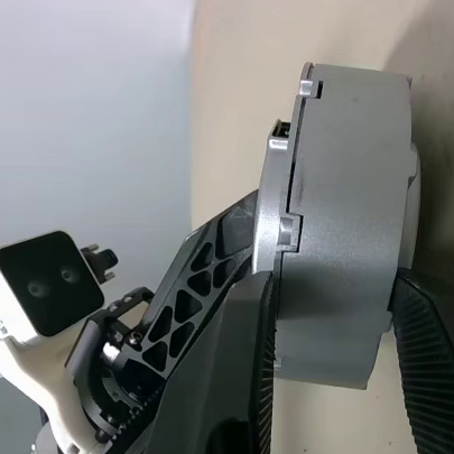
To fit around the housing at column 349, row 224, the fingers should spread 0.034 m.
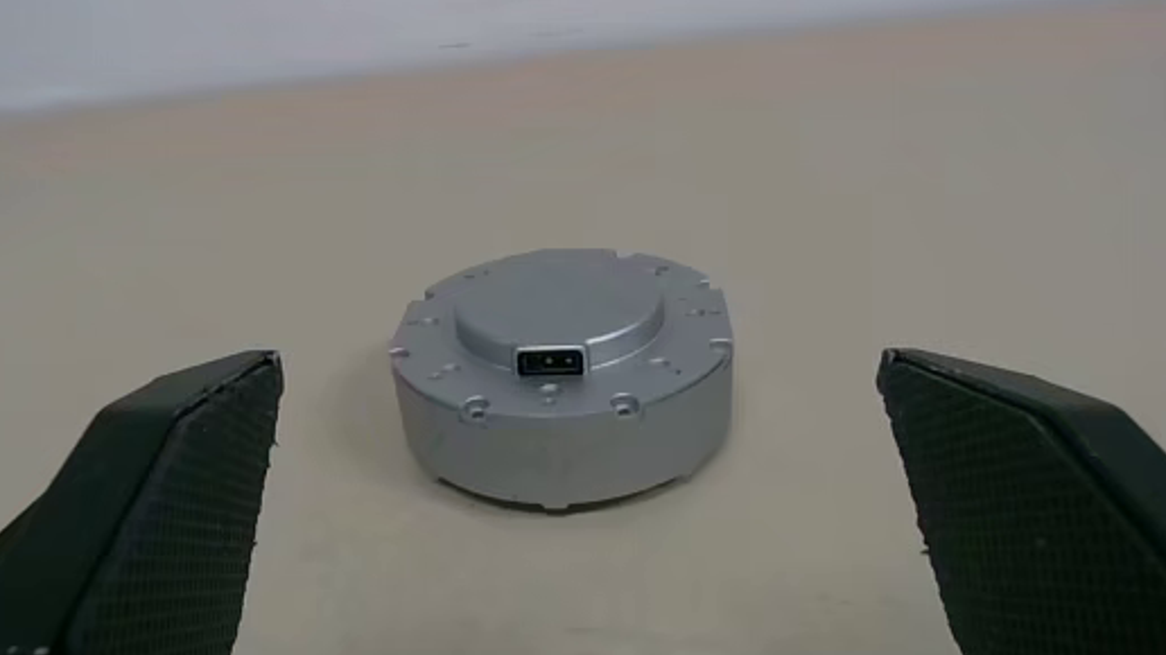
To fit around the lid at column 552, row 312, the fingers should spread 0.082 m.
